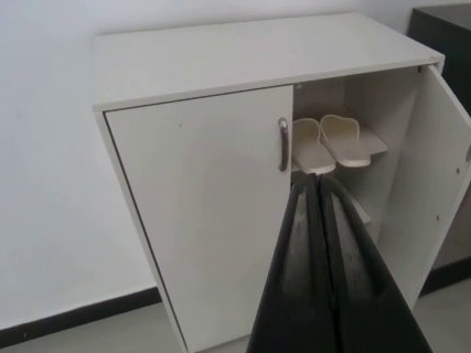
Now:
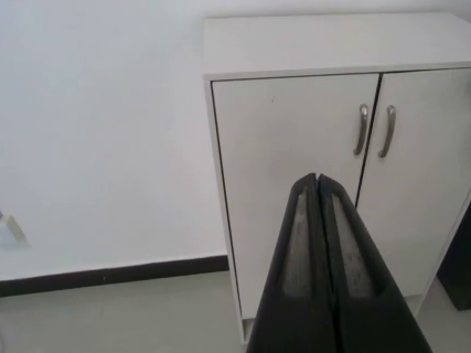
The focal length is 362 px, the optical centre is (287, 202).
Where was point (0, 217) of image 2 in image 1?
out of view
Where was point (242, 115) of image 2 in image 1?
[147, 145]
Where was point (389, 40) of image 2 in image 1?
[301, 46]
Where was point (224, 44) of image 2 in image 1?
[118, 65]
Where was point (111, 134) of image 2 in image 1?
[6, 173]
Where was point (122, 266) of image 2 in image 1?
[47, 315]
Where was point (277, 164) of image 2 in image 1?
[198, 192]
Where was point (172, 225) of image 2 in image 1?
[99, 262]
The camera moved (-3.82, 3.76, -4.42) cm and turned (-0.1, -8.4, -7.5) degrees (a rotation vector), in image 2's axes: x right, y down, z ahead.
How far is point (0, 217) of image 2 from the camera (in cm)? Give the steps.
Same point in image 1: out of view, so can't triangulate
Depth ≈ 102.1 cm
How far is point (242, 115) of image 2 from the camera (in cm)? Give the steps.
Same point in image 1: (147, 145)
Lens distortion: small
With the camera's turn undone = (147, 145) rotated by (0.1, 8.4, 7.5) degrees = (213, 133)
Parallax in x = 213 - 242 = -29 px
Pixels from centre = 213 - 287 = -74 px
Depth = (focal length * move right - pixels from centre * move ahead) / parallax = (362 * (-3.82) - (-74) * (-4.42)) / (-29) = (-1382.84 - 327.08) / (-29) = -1709.92 / (-29) = 59.0 cm
